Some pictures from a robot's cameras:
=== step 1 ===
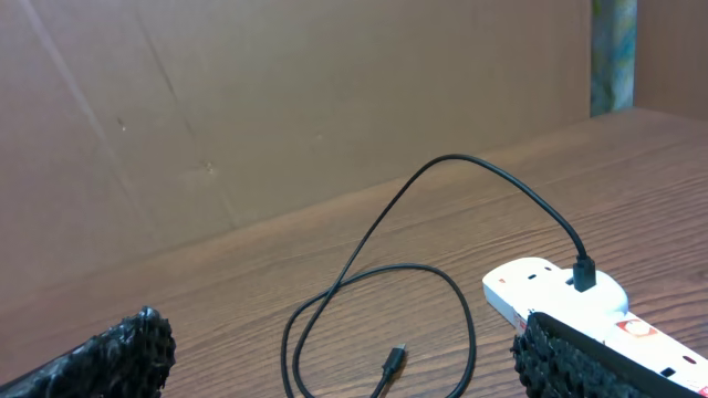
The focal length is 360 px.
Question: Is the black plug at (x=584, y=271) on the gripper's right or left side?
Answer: right

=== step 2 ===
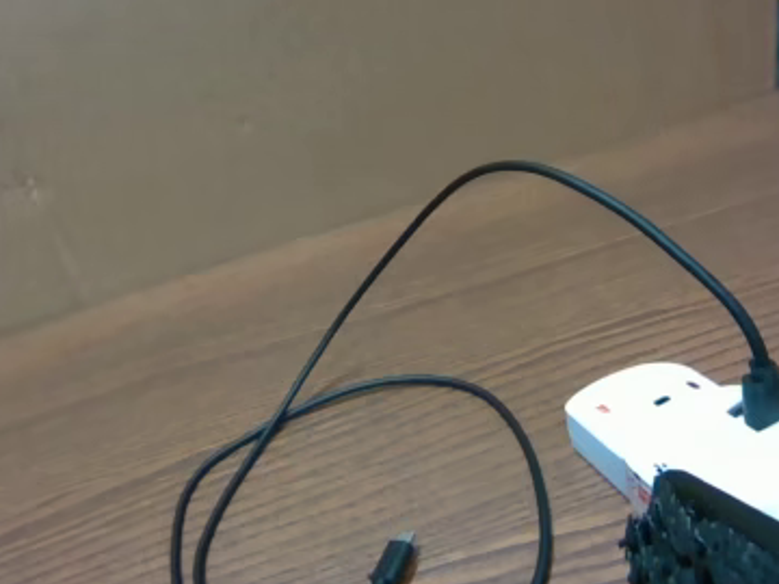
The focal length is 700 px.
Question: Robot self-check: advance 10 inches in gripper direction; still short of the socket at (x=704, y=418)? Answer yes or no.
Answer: no

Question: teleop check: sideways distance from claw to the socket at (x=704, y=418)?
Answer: right: 5.8 inches

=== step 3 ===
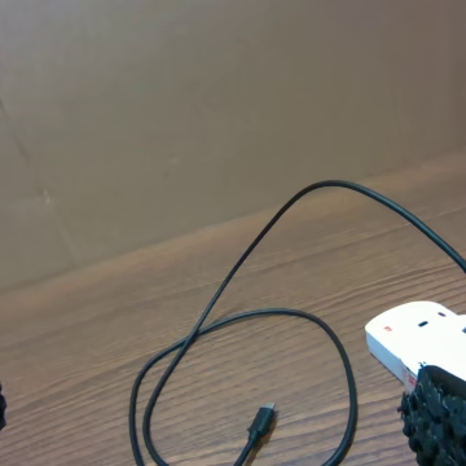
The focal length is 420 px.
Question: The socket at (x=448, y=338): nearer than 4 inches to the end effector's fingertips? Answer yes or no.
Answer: no

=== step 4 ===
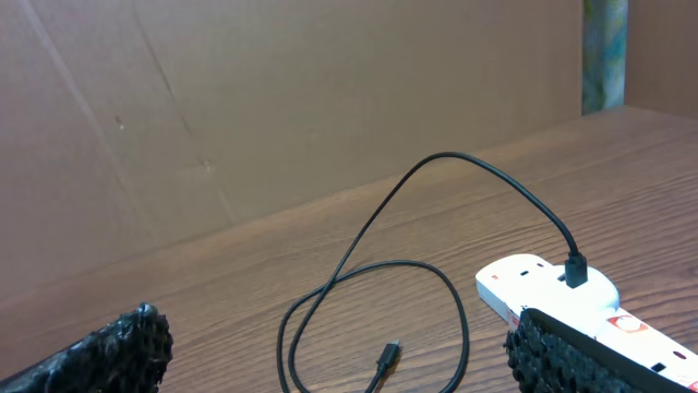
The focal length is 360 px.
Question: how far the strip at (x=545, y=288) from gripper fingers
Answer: 8.6 inches

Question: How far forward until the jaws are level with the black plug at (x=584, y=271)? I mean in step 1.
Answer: 5.0 inches

